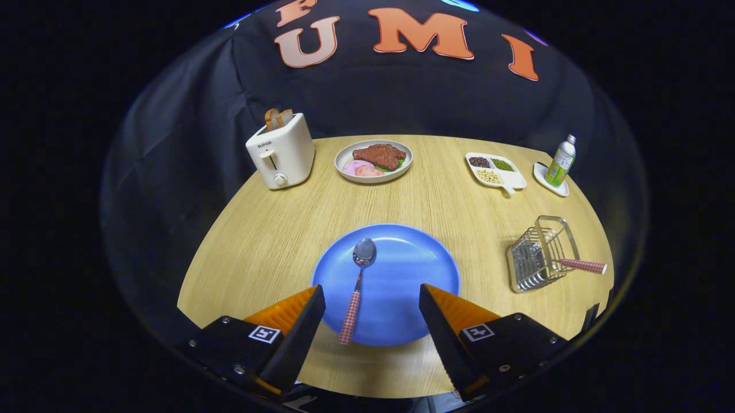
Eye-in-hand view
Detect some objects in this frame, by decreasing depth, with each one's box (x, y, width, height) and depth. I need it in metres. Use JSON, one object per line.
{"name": "white round plate", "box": [334, 139, 79, 45], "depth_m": 0.493}
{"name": "cooked meat", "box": [353, 144, 52, 27], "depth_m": 0.449}
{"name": "white toaster", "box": [246, 113, 69, 77], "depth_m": 0.370}
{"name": "white divided tray", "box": [465, 153, 62, 36], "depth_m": 0.358}
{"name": "spoon with checkered handle", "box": [338, 237, 39, 108], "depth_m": 0.274}
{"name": "blue plate", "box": [312, 224, 148, 122], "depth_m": 0.213}

